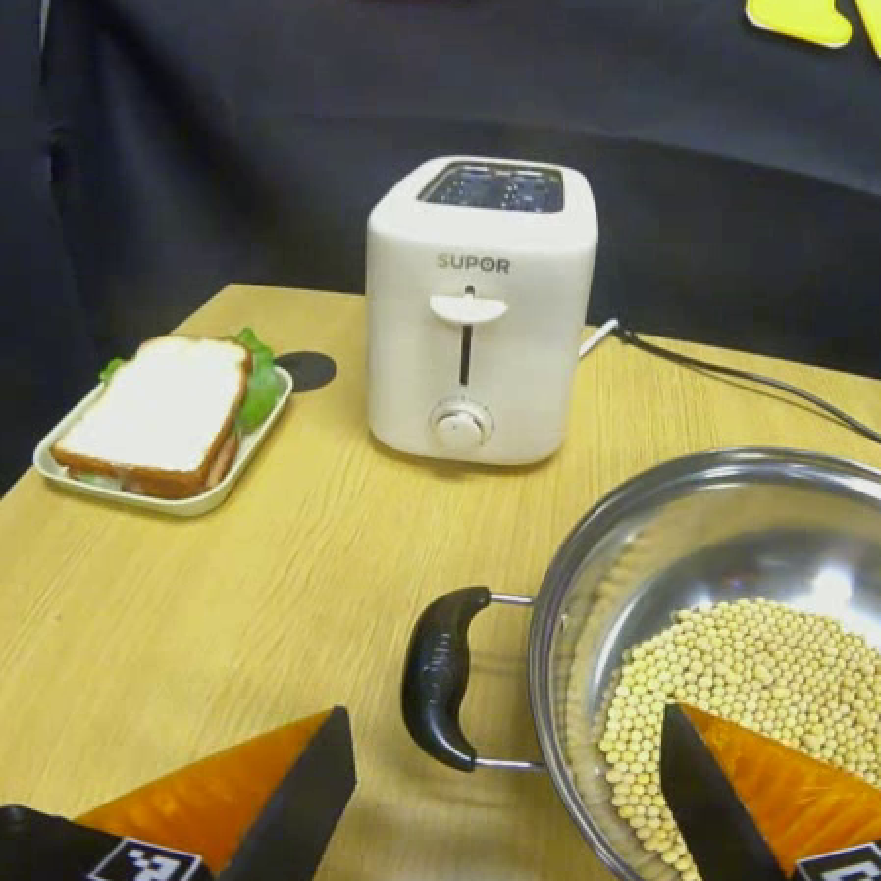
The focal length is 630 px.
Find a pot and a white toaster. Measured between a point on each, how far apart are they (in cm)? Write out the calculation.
Pot: at (746, 522), depth ≈ 28.7 cm
White toaster: at (485, 224), depth ≈ 28.4 cm
Difference in the image plane ≈ 20.6 cm
Depth difference = 28.7 - 28.4 = 0.3 cm
Distance = sqrt(difference in the image plane^2 + depth difference^2) = sqrt(20.6^2 + 0.3^2) = 20.6 cm
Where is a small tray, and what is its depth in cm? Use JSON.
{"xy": [103, 489], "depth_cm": 27.8}
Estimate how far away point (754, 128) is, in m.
0.503
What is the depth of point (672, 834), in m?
0.201
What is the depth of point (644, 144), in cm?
52.0
